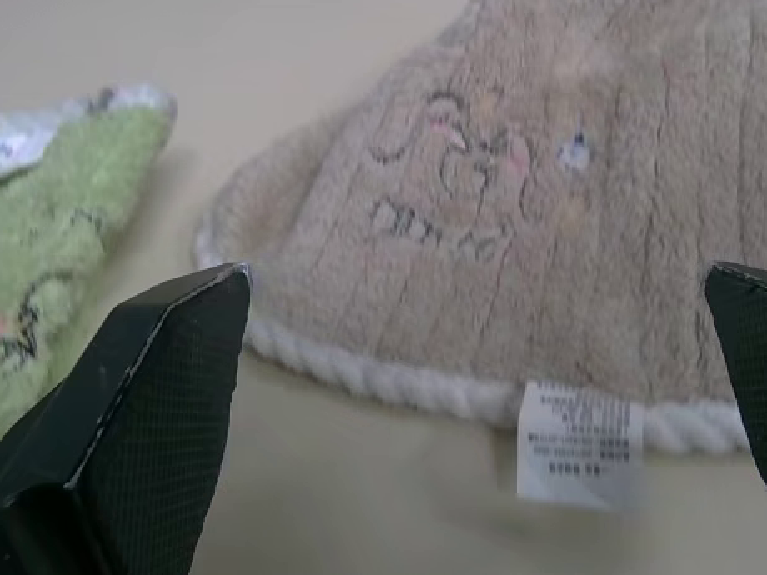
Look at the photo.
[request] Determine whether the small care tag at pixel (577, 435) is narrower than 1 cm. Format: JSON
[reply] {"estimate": false}
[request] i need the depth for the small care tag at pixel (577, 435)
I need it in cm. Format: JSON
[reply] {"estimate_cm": 13.4}
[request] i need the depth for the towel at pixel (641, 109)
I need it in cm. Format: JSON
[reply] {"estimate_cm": 19.1}
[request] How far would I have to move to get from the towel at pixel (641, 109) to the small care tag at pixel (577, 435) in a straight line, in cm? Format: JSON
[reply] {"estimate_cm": 10.1}
